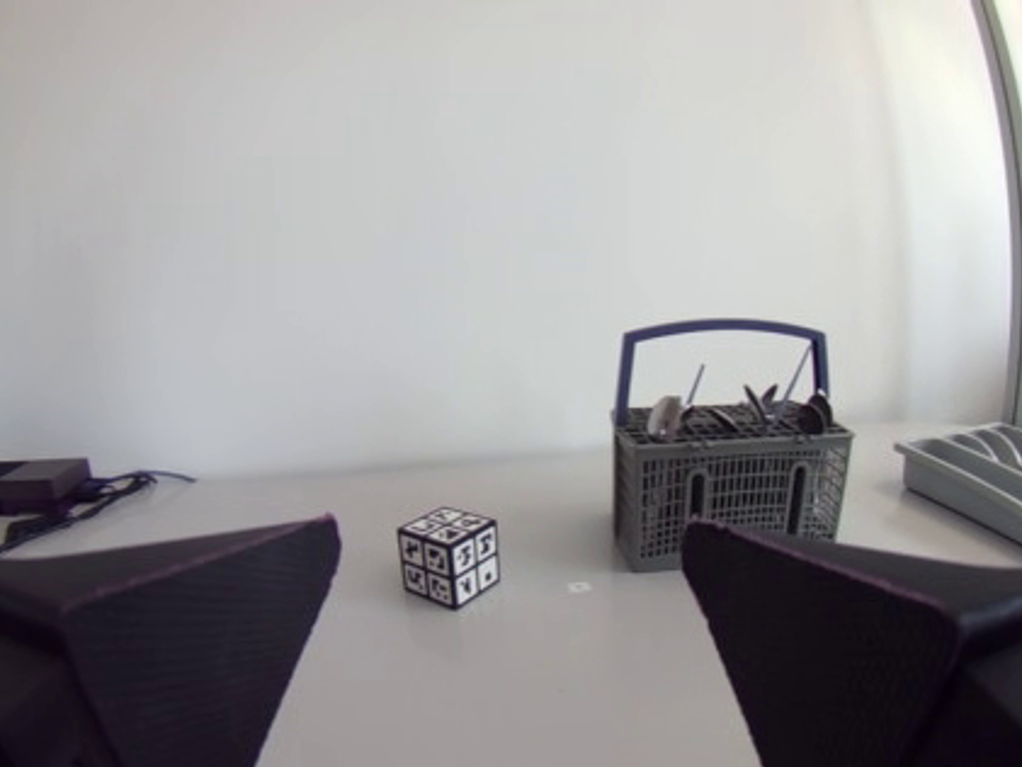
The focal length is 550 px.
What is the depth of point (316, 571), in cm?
9.6
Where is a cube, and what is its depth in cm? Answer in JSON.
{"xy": [445, 557], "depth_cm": 41.6}
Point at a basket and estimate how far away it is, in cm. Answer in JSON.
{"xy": [731, 486], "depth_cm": 45.0}
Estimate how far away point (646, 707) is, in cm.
29.7
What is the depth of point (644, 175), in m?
0.787
